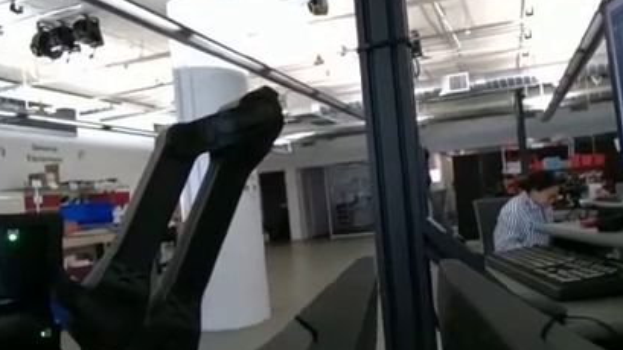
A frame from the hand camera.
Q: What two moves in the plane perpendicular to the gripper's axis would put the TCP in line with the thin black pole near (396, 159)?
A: You'd move 0.017 meters to the right and 0.057 meters down.
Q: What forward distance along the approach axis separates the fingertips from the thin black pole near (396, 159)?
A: 0.281 meters ahead.
